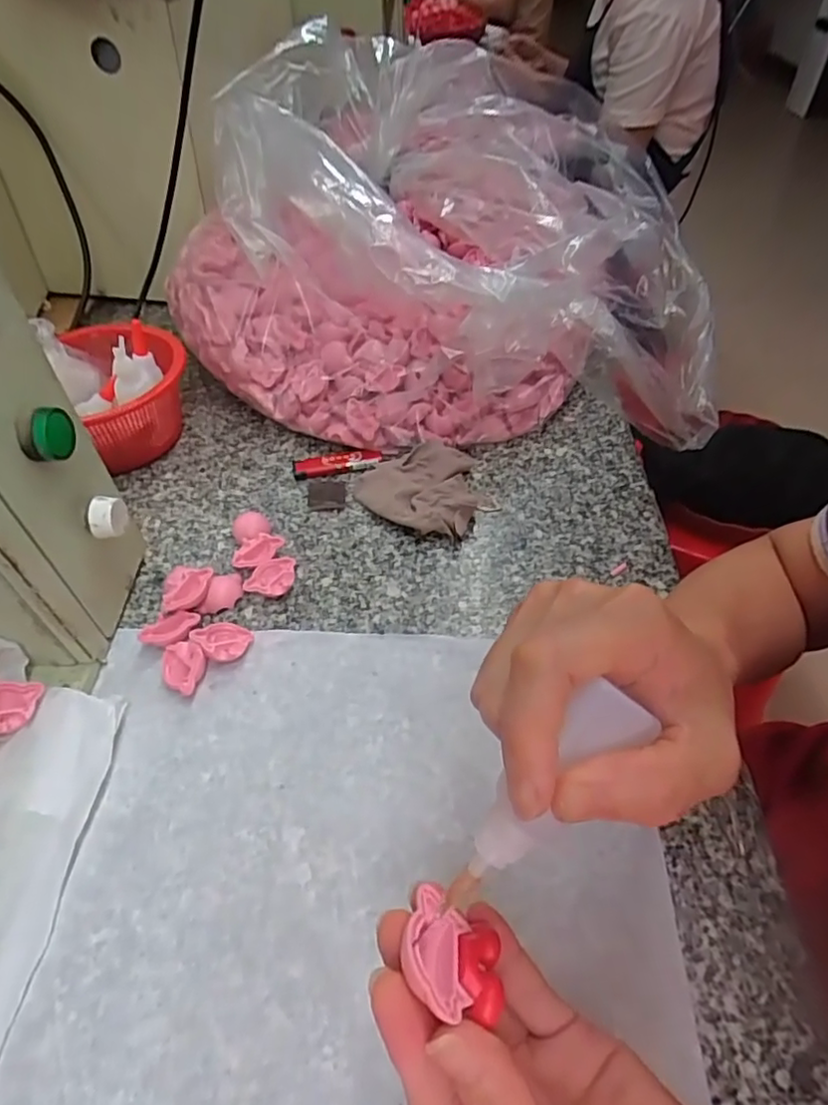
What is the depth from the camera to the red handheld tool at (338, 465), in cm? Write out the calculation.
Edge pixels: (292, 471), (384, 455)
True size parallel to the image plane: about 7.9 cm
Size in pixels = sqrt((384 - 292)^2 + (471 - 455)^2) = 93 px
Focal length: about 600 px
Distance from the camera = focal length * true size / size in pixels = 600 * 7.9 / 93 = 51.0 cm
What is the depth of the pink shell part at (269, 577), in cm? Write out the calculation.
Edge pixels: (244, 580), (294, 580)
True size parallel to the image plane: about 3.6 cm
Size in pixels = 294 - 244 = 50 px
Distance from the camera = focal length * true size / size in pixels = 600 * 3.6 / 50 = 43.2 cm
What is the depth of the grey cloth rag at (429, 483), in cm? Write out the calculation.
Edge pixels: (355, 498), (489, 498)
True size parallel to the image plane: about 10.7 cm
Size in pixels = 489 - 355 = 134 px
Distance from the camera = focal length * true size / size in pixels = 600 * 10.7 / 134 = 47.9 cm
